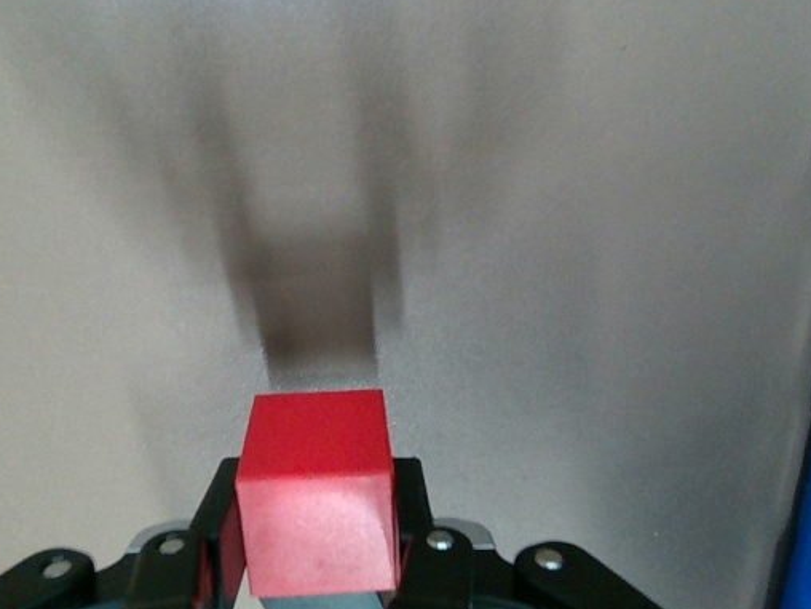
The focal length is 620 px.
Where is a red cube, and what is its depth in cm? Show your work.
Location: (316, 481)
Opposite edges: (309, 391), (322, 594)
Apparent span = √((322 − 309)² + (594 − 391)²) = 203 px
True span ≈ 4.7 cm
Distance from the camera = focal length × true span / apparent span = 620 × 4.7 / 203 = 14.4 cm
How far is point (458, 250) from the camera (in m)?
0.185
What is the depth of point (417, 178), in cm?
17.6
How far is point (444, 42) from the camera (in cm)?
16.3
